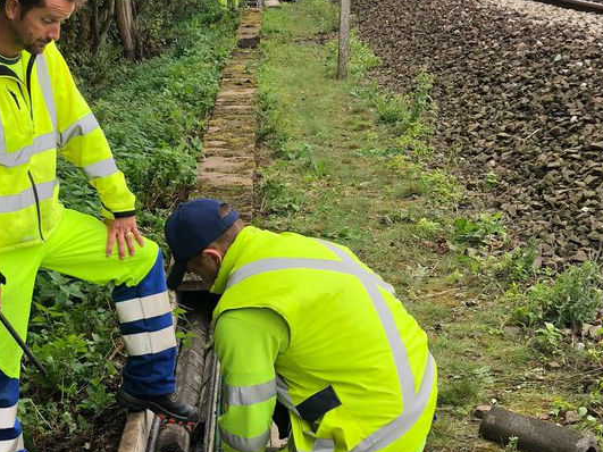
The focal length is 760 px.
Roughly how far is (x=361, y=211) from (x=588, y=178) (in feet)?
6.97

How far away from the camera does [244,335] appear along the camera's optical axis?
8.43ft

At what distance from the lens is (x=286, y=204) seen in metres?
7.57

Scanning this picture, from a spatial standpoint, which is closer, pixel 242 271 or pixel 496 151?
pixel 242 271

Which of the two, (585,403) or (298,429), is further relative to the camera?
(585,403)

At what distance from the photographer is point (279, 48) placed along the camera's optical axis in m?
17.0

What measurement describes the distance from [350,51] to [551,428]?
43.1 feet

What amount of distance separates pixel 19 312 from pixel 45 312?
5.12ft

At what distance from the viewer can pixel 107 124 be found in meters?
9.26

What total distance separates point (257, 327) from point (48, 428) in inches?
73.9

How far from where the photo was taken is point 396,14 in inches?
715

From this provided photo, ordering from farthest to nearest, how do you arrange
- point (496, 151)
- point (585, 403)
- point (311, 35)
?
point (311, 35) → point (496, 151) → point (585, 403)

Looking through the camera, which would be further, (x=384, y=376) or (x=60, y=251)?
(x=60, y=251)

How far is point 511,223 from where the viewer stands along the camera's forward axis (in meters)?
7.16

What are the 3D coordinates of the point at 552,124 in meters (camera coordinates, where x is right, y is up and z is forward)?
(2.61, 1.06, 8.11)

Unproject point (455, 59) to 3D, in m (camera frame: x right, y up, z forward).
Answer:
(2.38, 2.57, 11.94)

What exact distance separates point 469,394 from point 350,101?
8313 millimetres

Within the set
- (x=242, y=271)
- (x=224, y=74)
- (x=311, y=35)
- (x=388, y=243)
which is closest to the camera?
(x=242, y=271)

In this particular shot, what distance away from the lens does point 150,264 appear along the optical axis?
364 centimetres

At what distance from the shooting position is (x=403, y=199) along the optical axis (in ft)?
26.5

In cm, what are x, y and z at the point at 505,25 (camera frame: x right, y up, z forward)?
(304, 299, 1156)

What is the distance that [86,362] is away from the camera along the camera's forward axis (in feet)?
14.1

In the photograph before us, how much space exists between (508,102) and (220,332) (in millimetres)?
7486
